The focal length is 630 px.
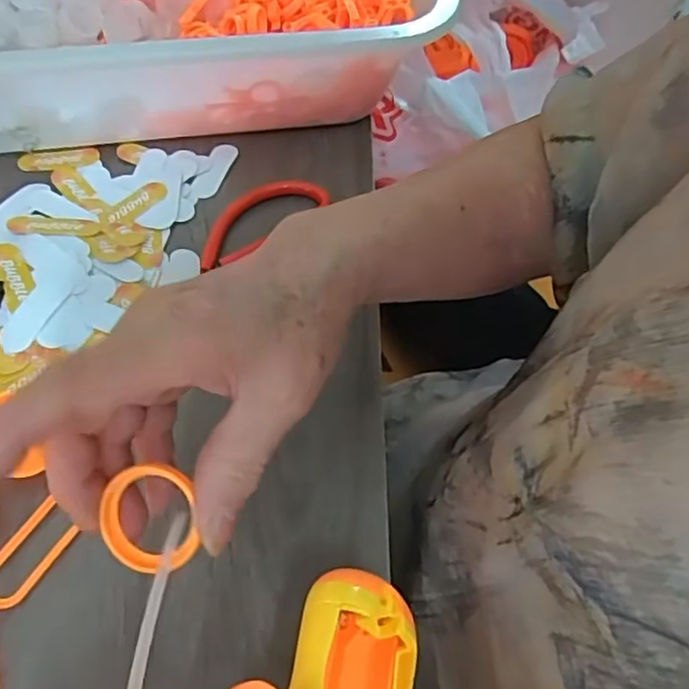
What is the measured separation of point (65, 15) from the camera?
426 millimetres

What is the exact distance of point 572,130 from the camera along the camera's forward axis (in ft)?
0.926

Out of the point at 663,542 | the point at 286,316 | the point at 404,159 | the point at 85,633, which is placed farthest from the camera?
the point at 404,159

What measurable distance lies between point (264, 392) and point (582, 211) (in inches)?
6.95

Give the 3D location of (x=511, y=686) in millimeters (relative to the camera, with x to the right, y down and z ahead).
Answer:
(56, 117, 235)

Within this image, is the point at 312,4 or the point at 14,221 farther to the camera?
the point at 312,4

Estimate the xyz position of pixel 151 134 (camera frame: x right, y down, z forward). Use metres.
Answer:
(-0.129, -0.140, 0.398)

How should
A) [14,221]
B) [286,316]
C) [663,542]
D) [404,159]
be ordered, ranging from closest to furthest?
[663,542]
[286,316]
[14,221]
[404,159]

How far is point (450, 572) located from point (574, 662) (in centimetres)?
8.1

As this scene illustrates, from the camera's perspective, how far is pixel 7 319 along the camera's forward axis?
30.9cm

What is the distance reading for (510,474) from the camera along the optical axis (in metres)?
0.243

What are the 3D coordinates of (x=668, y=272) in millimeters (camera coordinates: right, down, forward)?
(103, -24, 213)

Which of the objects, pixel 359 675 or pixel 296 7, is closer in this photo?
pixel 359 675

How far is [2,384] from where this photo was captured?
11.74 inches

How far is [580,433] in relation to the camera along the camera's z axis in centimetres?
20.8

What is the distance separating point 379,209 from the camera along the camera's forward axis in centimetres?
25.2

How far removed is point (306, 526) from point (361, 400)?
0.065 m

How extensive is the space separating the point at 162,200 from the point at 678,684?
33.1 cm

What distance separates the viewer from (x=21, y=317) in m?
0.311

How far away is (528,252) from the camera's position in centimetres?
30.3

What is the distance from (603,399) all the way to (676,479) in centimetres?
3.9

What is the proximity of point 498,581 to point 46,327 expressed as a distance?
0.782 feet
